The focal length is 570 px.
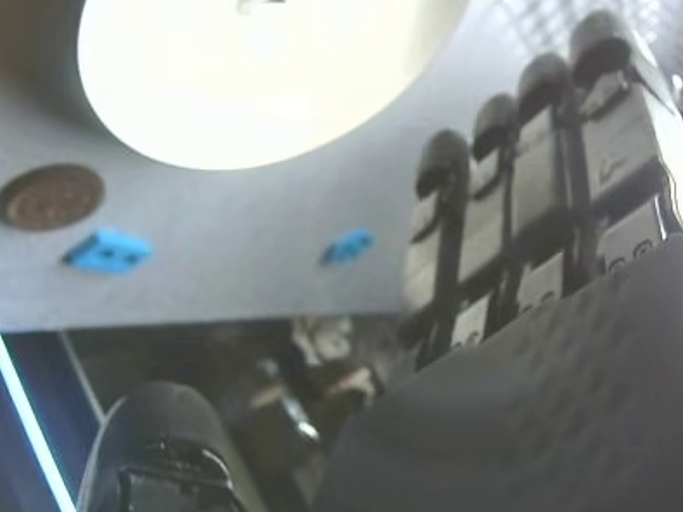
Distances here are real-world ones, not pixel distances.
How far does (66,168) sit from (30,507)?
43.2cm

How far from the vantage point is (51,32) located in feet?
0.79

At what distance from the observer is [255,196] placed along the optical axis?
0.42 meters

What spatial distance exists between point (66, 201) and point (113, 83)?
0.311ft

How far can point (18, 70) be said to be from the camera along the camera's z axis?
0.25m

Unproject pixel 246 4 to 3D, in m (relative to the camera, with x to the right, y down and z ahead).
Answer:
(-0.042, -0.114, 0.272)

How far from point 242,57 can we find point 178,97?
0.04 meters

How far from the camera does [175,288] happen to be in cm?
48.1

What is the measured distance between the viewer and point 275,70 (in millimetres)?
320

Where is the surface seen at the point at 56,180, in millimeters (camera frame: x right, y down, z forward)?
(-133, -36, 304)

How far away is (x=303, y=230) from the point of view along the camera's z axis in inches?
20.43

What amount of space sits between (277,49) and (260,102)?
3.8 cm

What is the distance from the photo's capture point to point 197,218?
41.3 cm

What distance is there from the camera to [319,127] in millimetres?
355

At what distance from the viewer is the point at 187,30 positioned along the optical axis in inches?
10.65

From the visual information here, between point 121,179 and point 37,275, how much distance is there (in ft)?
0.29

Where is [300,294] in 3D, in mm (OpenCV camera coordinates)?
(-45, 44, 662)
